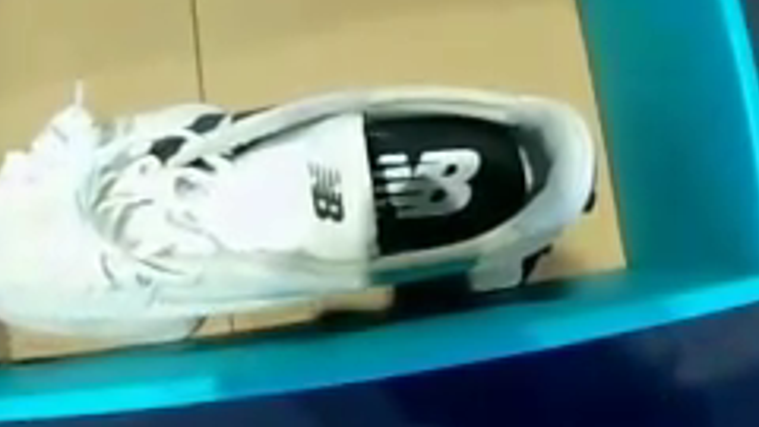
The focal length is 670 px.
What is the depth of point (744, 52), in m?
0.21
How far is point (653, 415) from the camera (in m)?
0.35
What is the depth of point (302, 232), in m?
0.24
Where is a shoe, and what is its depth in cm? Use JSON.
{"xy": [156, 222], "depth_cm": 24.0}
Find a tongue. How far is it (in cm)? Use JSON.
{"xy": [295, 197], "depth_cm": 23.7}
